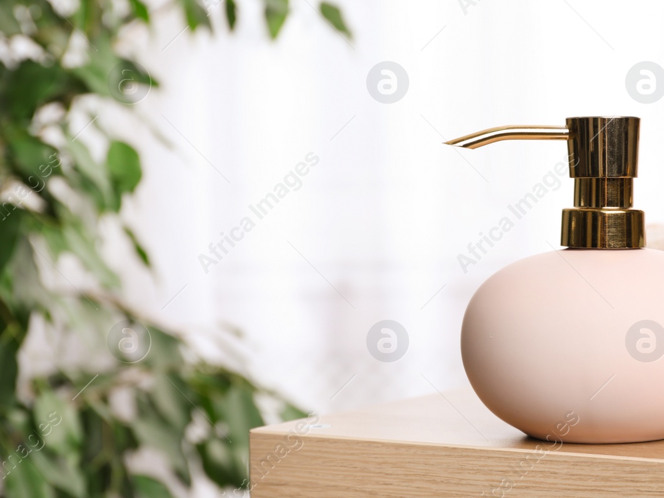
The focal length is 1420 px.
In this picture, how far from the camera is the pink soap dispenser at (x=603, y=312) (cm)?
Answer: 55.6
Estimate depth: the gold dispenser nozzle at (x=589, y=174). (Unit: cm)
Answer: 58.9
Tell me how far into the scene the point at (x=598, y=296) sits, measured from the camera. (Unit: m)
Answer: 0.561
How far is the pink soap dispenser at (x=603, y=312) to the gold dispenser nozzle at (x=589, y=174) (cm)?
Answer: 6.4
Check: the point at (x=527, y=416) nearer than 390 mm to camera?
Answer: no
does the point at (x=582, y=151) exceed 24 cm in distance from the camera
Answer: yes
